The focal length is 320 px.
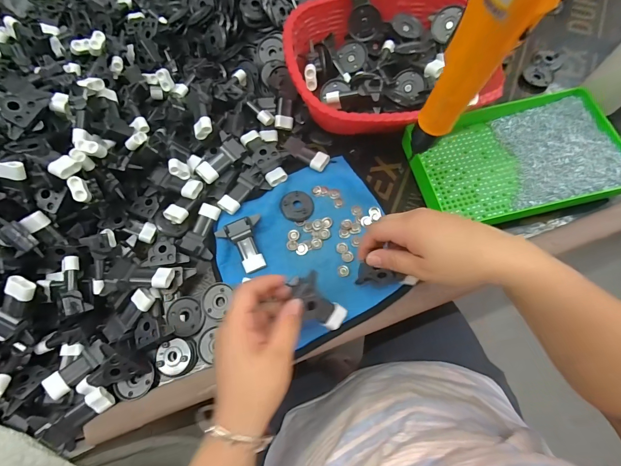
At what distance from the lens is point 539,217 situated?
40.8 cm

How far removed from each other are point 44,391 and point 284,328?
26.9 cm

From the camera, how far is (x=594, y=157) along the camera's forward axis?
1.326ft

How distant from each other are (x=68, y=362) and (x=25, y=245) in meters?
0.133

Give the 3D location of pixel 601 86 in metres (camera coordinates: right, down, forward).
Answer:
(0.373, -0.188, 0.430)

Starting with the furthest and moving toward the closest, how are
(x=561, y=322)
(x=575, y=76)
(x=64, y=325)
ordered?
(x=575, y=76) > (x=64, y=325) > (x=561, y=322)

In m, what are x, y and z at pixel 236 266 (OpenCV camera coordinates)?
(-0.089, 0.041, 0.386)

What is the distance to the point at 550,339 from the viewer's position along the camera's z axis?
0.297 metres

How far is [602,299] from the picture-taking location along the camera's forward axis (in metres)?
0.259

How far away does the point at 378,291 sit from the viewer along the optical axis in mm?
359

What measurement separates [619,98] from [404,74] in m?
0.277

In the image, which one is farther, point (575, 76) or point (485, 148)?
point (575, 76)

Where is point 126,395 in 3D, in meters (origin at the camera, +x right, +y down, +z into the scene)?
(-0.197, 0.174, 0.335)

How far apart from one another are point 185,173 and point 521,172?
415 mm

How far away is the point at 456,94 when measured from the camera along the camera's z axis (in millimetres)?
260

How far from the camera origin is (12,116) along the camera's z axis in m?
0.320

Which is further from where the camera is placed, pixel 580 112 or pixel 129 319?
pixel 580 112

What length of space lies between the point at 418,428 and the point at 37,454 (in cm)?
37.2

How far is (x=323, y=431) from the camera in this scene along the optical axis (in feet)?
1.127

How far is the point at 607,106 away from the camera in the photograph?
0.438 metres

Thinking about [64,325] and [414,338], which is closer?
[64,325]

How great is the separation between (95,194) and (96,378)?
198mm

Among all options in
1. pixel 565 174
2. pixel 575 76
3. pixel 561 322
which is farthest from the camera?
pixel 575 76
